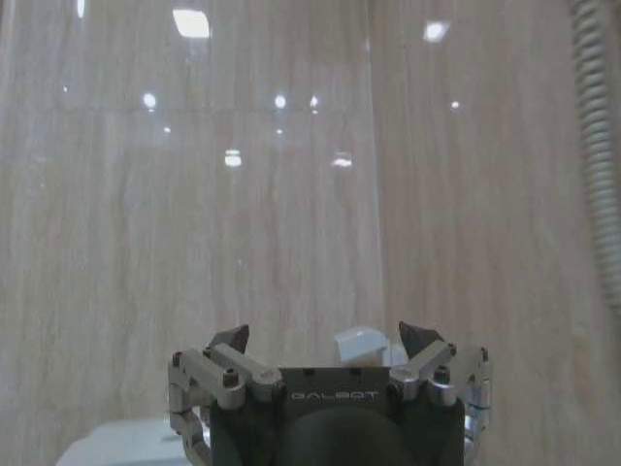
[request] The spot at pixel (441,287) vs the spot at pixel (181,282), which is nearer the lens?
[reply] The spot at pixel (441,287)
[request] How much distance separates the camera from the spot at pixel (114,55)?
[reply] 0.888 m
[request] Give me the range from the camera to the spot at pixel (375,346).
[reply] 0.710 m
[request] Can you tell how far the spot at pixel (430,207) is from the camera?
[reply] 0.554 m
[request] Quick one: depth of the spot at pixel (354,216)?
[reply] 0.882 m
